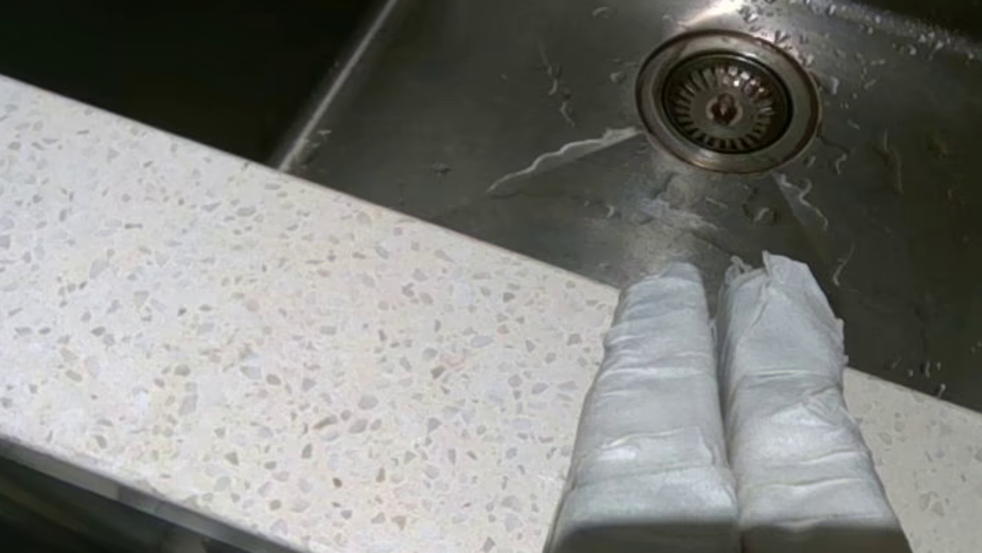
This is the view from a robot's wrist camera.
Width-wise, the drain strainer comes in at 5 in.
